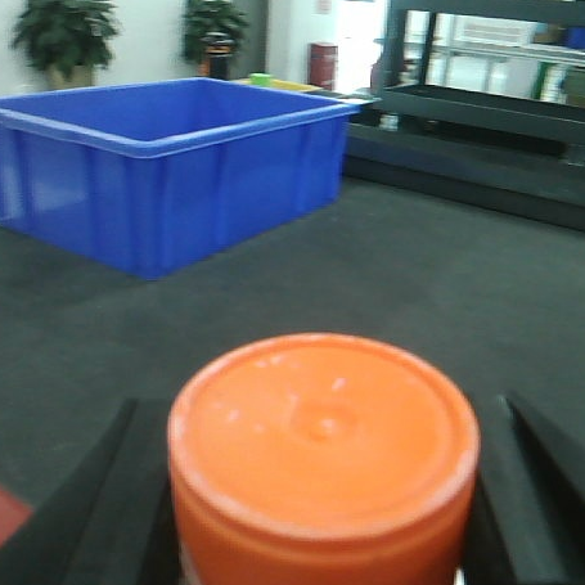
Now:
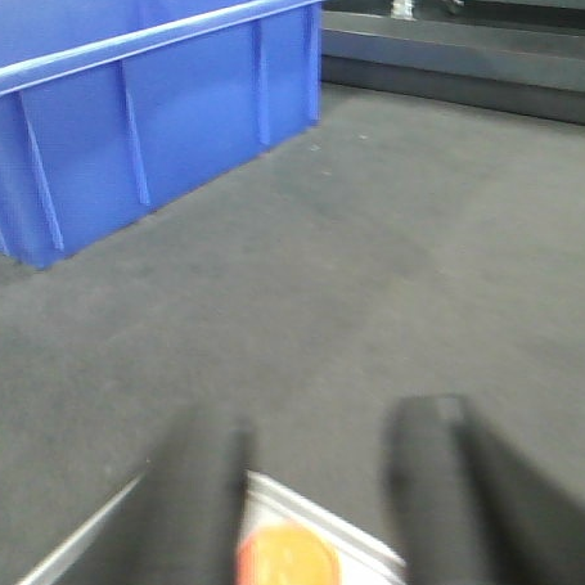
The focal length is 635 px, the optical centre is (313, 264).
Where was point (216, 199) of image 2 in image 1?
[267, 247]
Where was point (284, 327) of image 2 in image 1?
[330, 326]
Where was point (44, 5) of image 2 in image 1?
[134, 97]
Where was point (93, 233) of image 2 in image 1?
[184, 260]
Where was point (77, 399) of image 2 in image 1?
[199, 355]
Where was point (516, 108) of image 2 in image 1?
[483, 204]
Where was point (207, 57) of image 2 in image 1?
[271, 145]
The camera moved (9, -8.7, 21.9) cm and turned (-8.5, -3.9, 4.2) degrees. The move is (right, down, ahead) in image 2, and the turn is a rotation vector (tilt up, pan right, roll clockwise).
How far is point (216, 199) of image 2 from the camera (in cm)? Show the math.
Match in image 1: (267, 247)
Lens distortion: small
With the camera's turn undone = (267, 247) rotated by (8.5, 3.9, -4.2) degrees = (305, 154)
Disparity in x = 305 - 216 = 89 px
Pixels from centre = 305 - 313 = -8 px
Depth = (focal length × move right - pixels from centre × move ahead) / disparity = (635 × 9 - (-8) × 21.9) / 89 = (5715 - (-175.2)) / 89 = 5890.2 / 89 = 66.2 cm
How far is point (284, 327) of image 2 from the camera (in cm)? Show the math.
Match in image 1: (330, 326)
Lens distortion: small
With the camera's turn undone = (330, 326) rotated by (8.5, 3.9, -4.2) degrees = (374, 229)
Disparity in y = 229 - 327 = -98 px
Pixels from centre = 229 - 264 = -35 px
Depth = (focal length × move down - pixels from centre × move ahead) / disparity = (635 × (-8.7) - (-35) × 21.9) / (-98) = (-5524.5 - (-766.5)) / (-98) = -4758 / (-98) = 48.6 cm
